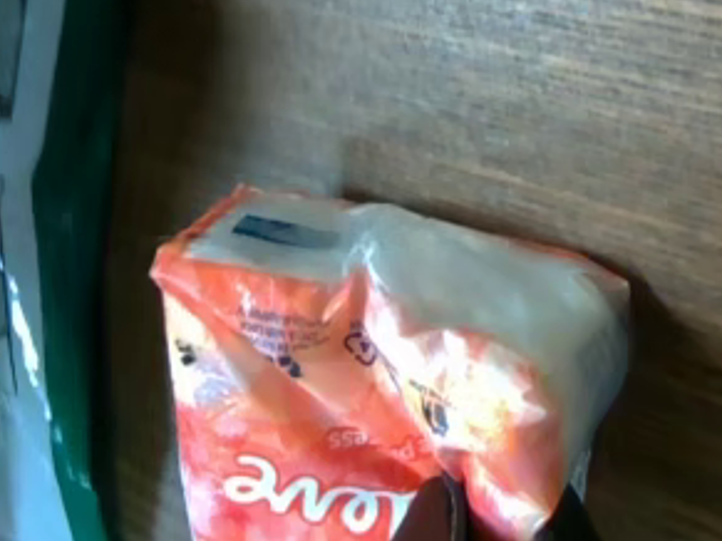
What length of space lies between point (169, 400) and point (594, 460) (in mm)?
81

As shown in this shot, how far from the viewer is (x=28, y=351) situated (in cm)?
14.2

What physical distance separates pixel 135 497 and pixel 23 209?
0.214ft

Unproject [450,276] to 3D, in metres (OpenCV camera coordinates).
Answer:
(0.010, 0.001, 0.088)

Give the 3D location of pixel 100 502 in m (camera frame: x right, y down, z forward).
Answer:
(-0.050, 0.046, 0.174)

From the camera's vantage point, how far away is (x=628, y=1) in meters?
0.080

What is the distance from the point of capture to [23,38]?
11.6cm

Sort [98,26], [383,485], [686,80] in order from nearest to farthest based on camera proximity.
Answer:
[686,80]
[383,485]
[98,26]

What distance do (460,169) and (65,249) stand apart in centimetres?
6.9

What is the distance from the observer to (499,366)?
79 mm

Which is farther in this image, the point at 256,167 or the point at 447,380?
the point at 256,167

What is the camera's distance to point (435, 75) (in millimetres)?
97

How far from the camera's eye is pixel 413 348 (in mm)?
85

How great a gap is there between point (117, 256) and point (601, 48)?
0.095 m

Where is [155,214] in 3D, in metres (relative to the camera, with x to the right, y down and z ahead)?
(-0.032, -0.009, 0.138)

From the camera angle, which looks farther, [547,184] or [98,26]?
[98,26]

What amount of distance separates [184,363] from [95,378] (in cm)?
5.6

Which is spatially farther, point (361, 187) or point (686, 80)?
point (361, 187)

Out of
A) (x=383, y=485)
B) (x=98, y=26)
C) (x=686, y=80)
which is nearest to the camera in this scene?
(x=686, y=80)

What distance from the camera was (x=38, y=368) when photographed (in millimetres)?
142

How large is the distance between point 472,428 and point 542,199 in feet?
0.095

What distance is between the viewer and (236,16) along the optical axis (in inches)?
4.51

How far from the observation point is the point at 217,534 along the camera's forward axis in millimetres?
111
